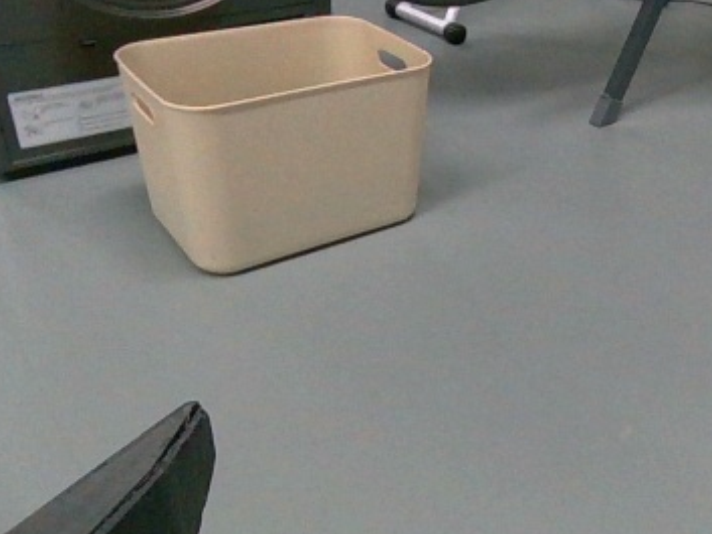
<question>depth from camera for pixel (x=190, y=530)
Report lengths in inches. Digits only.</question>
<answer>4</answer>
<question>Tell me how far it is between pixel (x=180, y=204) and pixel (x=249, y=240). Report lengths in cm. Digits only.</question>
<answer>10</answer>
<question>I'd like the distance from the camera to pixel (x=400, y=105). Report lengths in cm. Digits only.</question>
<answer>110</answer>
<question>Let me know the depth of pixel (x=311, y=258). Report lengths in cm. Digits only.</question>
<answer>114</answer>
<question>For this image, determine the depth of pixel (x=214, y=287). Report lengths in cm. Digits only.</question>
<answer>107</answer>
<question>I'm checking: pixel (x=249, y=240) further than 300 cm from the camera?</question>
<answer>No.</answer>
